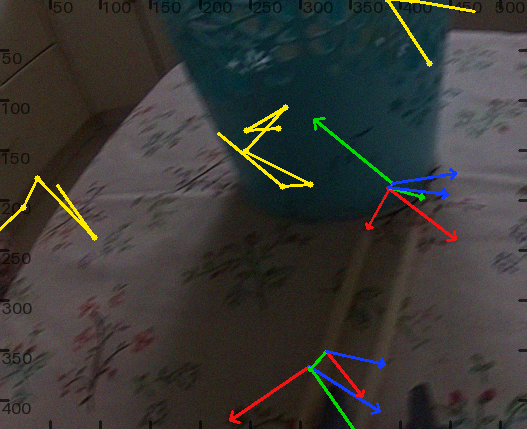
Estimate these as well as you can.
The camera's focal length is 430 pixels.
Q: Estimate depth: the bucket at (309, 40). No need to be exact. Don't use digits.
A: Twelve centimetres
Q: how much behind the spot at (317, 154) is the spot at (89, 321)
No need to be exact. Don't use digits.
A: Three centimetres
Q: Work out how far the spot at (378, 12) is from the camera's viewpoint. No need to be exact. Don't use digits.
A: Twelve centimetres
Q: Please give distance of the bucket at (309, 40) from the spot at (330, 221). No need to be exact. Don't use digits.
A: Eight centimetres
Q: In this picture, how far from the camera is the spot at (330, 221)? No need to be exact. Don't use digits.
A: Eighteen centimetres
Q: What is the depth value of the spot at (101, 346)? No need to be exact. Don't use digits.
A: Seventeen centimetres
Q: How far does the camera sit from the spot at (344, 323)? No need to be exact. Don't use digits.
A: Fourteen centimetres
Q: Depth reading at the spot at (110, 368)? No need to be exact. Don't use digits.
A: Sixteen centimetres
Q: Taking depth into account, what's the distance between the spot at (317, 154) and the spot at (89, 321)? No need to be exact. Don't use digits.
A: Thirteen centimetres
